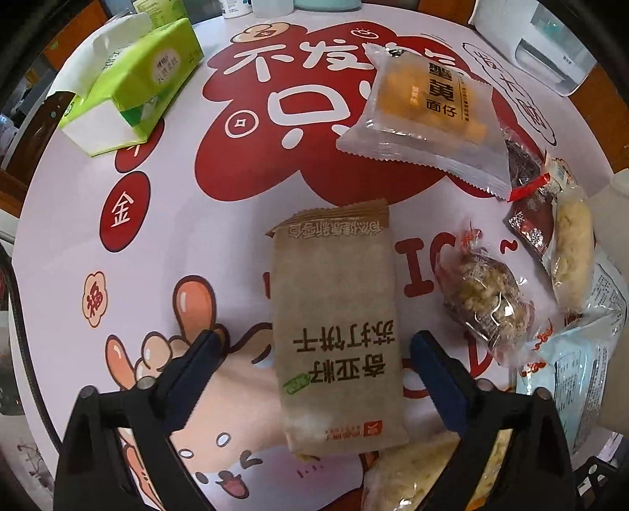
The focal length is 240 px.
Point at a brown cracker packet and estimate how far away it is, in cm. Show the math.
Location: (337, 334)
Opposite edges: (272, 334), (397, 324)
Span in pixels = sqrt((397 - 272)**2 + (334 - 324)**2) = 125 px
Actual span ~ 5.6 cm
Distance = focal length * actual span / span in pixels = 240 * 5.6 / 125 = 10.8 cm
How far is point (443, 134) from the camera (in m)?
0.103
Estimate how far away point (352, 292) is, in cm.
10.5
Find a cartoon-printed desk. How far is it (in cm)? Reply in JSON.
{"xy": [157, 251], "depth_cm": 12.4}
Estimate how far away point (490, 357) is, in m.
0.109
